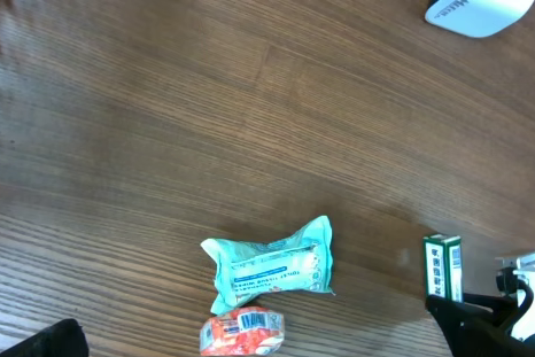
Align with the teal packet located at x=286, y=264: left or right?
Right.
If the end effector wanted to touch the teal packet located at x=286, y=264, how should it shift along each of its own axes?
1.2 cm right, 12.1 cm down, 20.8 cm forward.
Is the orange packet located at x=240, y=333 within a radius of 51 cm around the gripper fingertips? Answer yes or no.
Yes.
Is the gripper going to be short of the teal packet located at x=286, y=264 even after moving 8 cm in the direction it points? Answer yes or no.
Yes.
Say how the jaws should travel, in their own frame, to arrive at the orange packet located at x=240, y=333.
2.9 cm left, 17.2 cm down, 17.5 cm forward.
